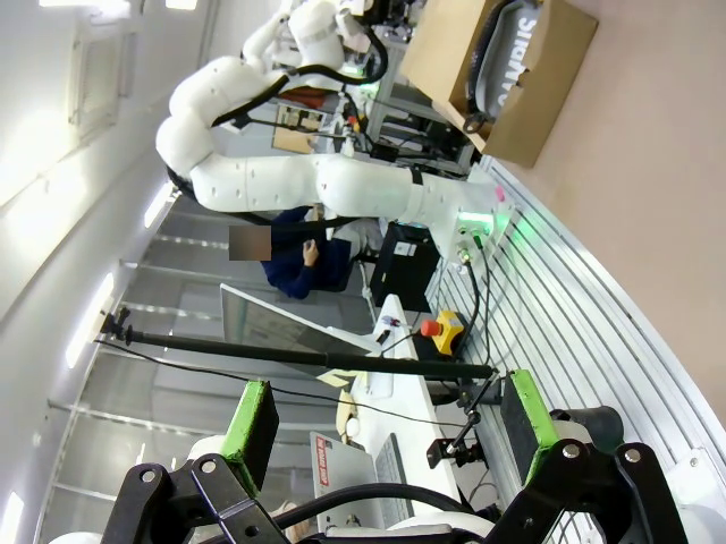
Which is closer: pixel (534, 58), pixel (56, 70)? pixel (534, 58)
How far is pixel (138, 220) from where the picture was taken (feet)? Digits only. 12.3
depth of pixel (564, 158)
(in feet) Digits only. 1.6
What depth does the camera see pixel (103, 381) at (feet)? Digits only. 8.6
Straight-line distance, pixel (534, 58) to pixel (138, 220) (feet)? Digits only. 13.6
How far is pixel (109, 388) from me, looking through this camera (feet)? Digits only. 8.5
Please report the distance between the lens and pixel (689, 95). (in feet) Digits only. 0.9
